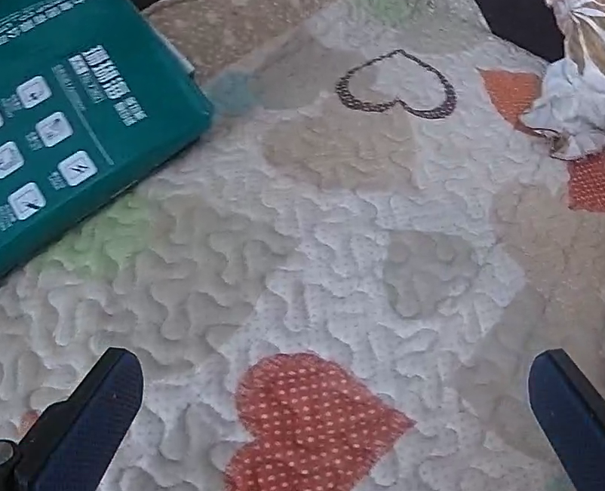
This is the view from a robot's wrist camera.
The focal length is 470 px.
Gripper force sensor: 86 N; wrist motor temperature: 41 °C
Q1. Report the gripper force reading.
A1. 86 N

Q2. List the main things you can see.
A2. Patterned quilted cloth, green package, crumpled whitish item, two gripper fingers

Q3. Given 780 mm, is pixel (x=340, y=47) nearer the camera than that?
A3. Yes.

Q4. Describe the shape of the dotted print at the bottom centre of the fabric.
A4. It is a heart shape lying on its side.

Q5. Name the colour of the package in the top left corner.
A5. Dark green

